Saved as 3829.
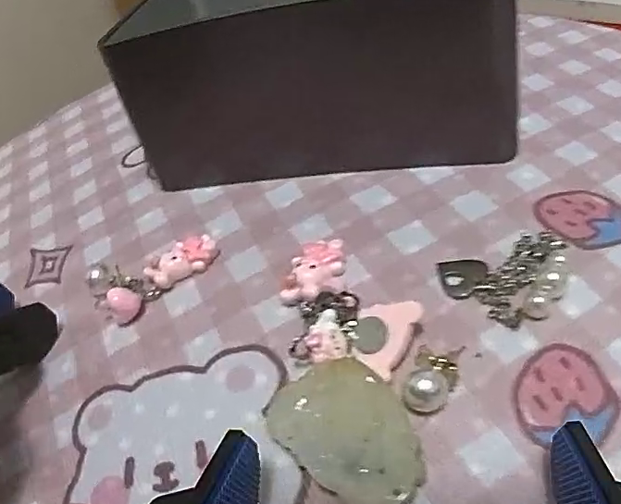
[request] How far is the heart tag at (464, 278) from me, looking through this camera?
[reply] 162 mm
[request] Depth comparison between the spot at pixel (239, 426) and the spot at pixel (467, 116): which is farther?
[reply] The spot at pixel (467, 116)
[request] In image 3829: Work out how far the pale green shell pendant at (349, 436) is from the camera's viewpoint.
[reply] 131 mm
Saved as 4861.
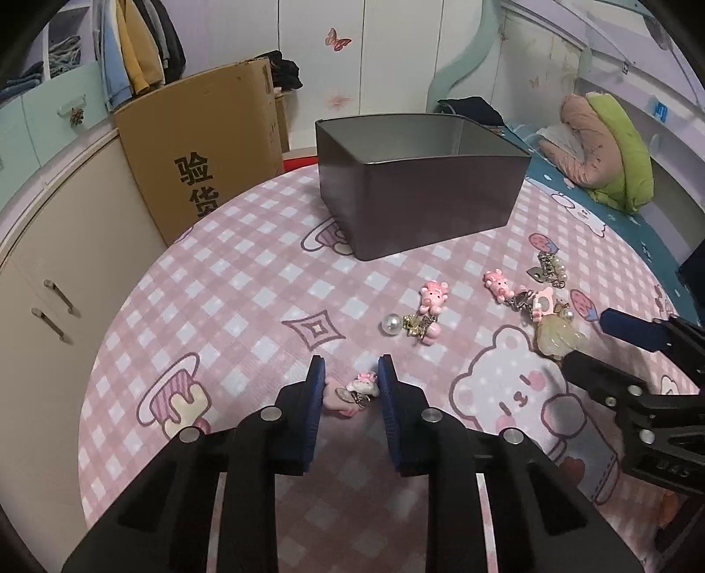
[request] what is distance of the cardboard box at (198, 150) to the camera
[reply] 588 mm
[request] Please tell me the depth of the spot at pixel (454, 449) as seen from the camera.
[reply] 61 mm
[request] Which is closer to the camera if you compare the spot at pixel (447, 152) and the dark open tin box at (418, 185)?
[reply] The dark open tin box at (418, 185)
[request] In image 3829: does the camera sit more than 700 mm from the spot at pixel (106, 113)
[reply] No
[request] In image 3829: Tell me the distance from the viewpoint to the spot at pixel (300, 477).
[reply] 131 mm
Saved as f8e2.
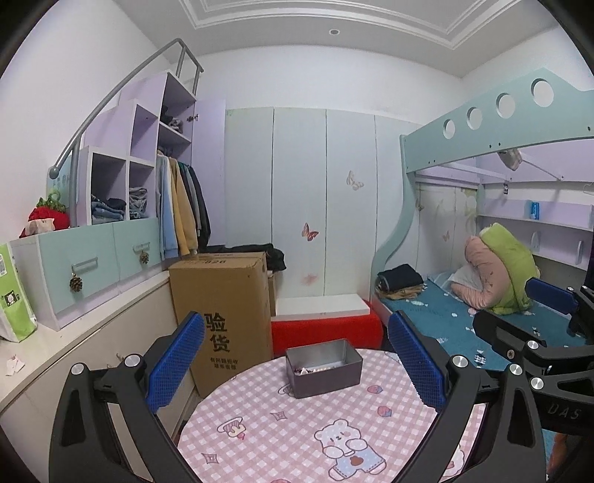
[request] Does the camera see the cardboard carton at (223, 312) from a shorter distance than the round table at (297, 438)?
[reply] No
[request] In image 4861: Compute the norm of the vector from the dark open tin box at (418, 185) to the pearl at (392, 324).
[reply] 79 mm
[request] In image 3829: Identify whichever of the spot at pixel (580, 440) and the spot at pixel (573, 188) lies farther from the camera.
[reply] The spot at pixel (573, 188)
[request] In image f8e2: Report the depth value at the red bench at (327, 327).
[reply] 1441 mm
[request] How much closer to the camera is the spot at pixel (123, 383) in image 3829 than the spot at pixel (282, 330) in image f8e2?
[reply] 1254 mm
